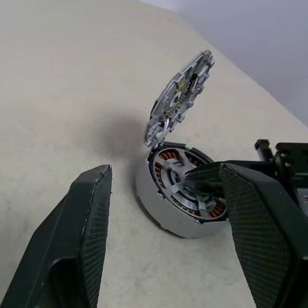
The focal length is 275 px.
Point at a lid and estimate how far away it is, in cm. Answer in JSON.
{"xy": [181, 93], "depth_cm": 22.6}
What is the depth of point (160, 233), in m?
0.230
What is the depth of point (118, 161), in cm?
27.0
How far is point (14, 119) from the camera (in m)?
0.250
